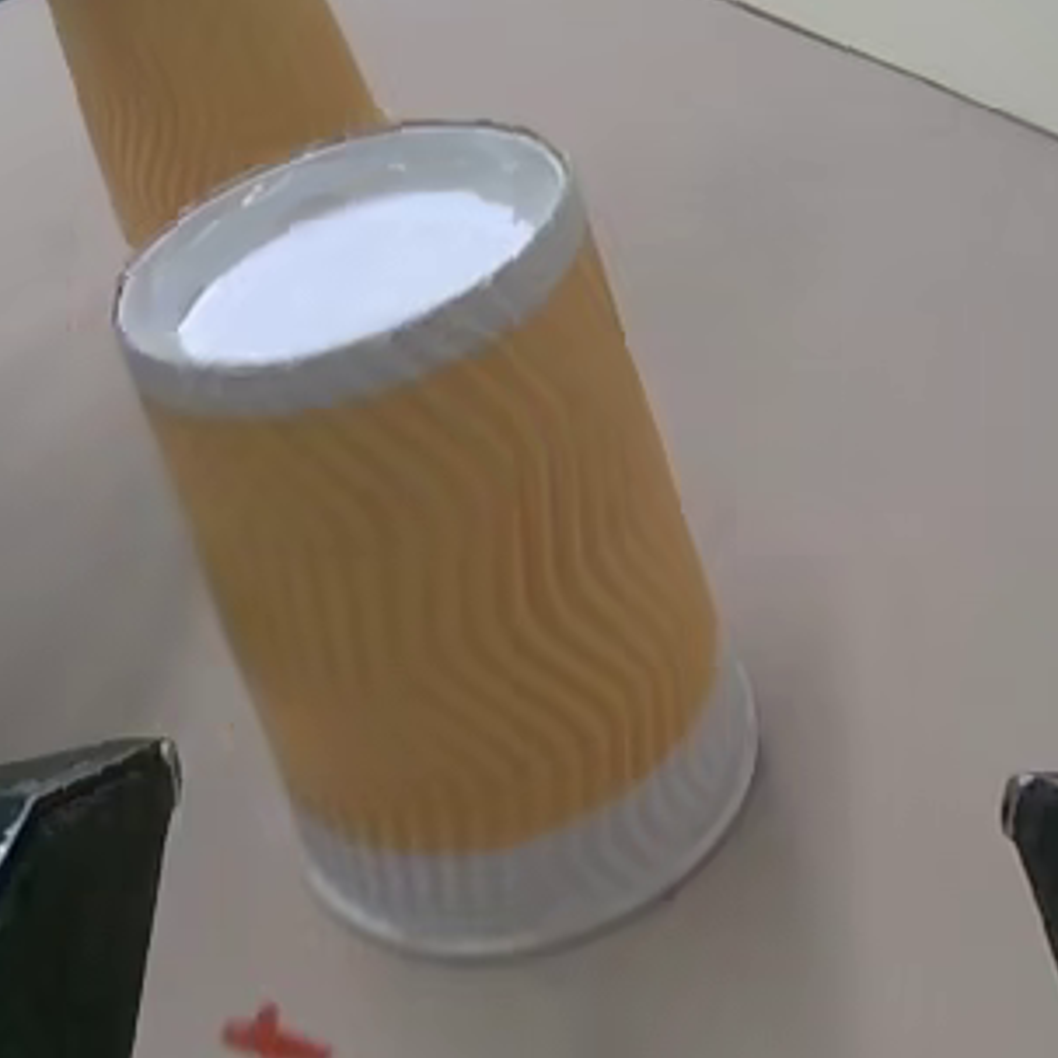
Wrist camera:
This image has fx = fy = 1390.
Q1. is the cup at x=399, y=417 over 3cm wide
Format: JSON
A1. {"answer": true}

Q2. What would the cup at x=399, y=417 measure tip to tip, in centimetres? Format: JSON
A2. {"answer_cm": 10.6}

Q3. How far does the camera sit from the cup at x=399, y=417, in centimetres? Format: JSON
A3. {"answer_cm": 14.4}

